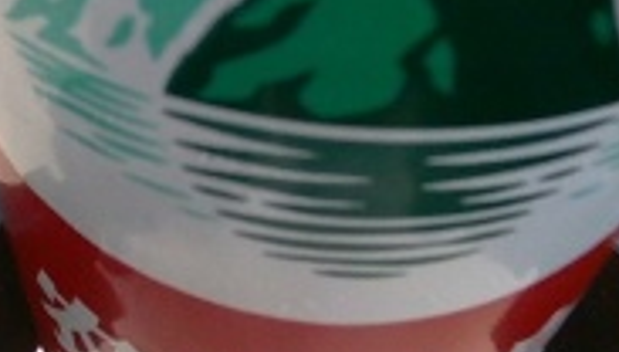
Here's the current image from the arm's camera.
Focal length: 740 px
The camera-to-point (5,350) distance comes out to 76 mm.
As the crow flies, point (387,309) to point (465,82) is 20 mm.
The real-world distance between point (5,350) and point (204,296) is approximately 34 mm.
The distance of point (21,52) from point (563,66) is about 33 mm.
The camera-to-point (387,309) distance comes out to 55 mm.
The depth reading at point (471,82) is 43 mm.
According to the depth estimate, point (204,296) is 55 mm from the camera.
